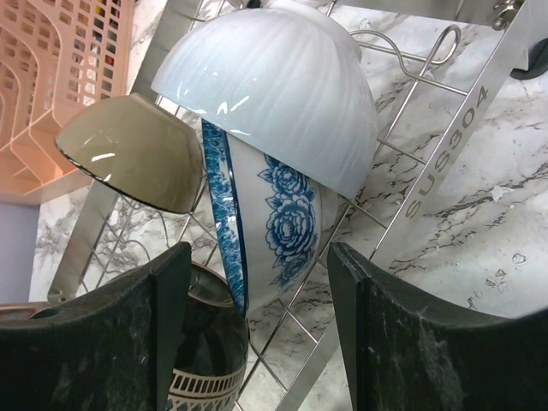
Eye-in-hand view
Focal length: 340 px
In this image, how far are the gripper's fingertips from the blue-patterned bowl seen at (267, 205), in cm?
The blue-patterned bowl seen at (267, 205) is 2.8cm away.

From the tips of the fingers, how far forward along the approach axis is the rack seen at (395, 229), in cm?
0.7cm from the fingertips.

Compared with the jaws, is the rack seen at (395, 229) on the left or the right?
From what I can see, right.

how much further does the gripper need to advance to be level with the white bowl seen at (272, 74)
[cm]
Around 4.1cm to go.

